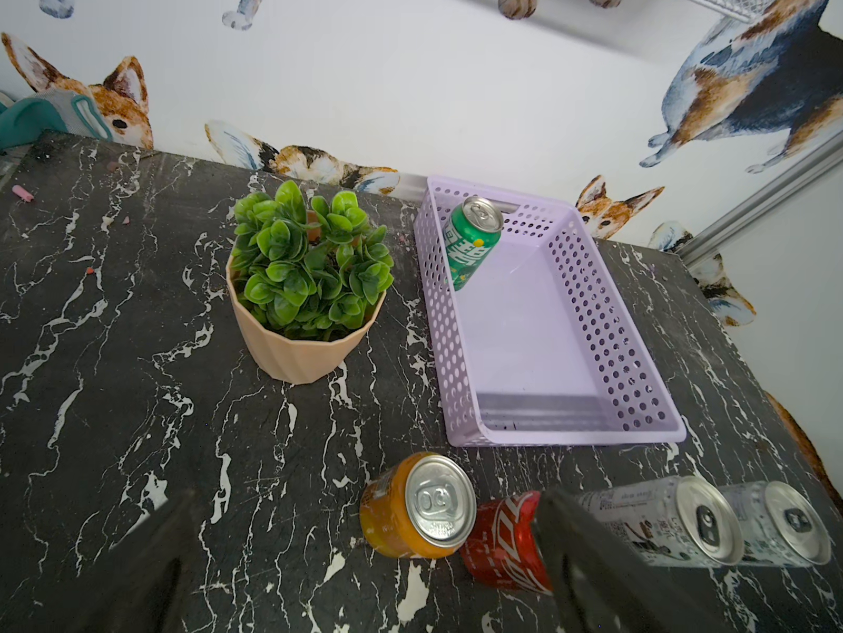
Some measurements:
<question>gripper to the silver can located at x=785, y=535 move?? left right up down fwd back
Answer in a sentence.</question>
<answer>Relative to the jaws and in their own frame, the silver can located at x=785, y=535 is 31.6 centimetres right, 17.8 centimetres down and 10.6 centimetres forward.</answer>
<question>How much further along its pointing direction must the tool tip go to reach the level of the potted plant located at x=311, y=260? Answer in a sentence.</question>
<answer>Ignoring sideways offset, the potted plant located at x=311, y=260 is ahead of the fingertips along the tool axis by 19.8 centimetres.</answer>
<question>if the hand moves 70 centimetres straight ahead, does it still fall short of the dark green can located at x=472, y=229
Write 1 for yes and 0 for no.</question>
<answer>0</answer>
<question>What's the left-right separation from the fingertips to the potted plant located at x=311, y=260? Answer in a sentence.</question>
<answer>Centering the tool tip on the potted plant located at x=311, y=260 calls for a sideways translation of 4.7 centimetres left.</answer>
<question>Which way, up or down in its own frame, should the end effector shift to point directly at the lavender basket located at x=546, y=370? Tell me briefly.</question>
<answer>It's down in the gripper's frame.</answer>
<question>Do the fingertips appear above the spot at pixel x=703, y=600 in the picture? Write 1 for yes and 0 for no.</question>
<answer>1.</answer>
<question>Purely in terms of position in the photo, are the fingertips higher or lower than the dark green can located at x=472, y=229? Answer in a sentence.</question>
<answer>In the photo, the fingertips appear lower than the dark green can located at x=472, y=229.</answer>
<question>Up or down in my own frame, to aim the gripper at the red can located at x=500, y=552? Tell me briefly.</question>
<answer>It's down in the gripper's frame.</answer>
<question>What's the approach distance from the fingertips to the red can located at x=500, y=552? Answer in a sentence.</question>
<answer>Along where the gripper points, the separation between its tips and the red can located at x=500, y=552 is 10.5 centimetres.</answer>
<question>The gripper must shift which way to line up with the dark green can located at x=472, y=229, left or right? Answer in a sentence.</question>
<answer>The dark green can located at x=472, y=229 lies to the gripper's right.</answer>
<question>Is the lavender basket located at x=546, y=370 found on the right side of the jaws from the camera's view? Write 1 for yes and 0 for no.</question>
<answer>1</answer>
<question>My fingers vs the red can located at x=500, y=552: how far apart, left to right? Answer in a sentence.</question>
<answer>The arm's lateral step to align the jaws with the red can located at x=500, y=552 is 10.1 centimetres right.</answer>
